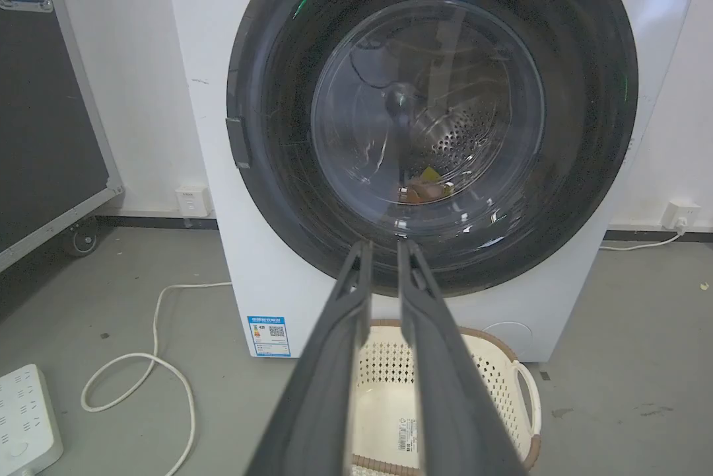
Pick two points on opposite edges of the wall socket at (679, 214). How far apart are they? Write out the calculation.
Actual size ≈ 11.1 cm
Edges: (665, 209), (695, 221)
Size in pixels = sqrt((695 - 665)^2 + (221 - 209)^2) = 32 px
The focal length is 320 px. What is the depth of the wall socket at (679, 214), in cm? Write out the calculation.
Distance = focal length * actual size / size in pixels = 320 * 11.1 / 32 = 111.0 cm
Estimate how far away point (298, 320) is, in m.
0.60
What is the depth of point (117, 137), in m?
0.98
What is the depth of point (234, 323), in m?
0.76
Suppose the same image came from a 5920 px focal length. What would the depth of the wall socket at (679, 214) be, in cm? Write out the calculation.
Distance = focal length * actual size / size in pixels = 5920 * 11.1 / 32 = 2053.5 cm
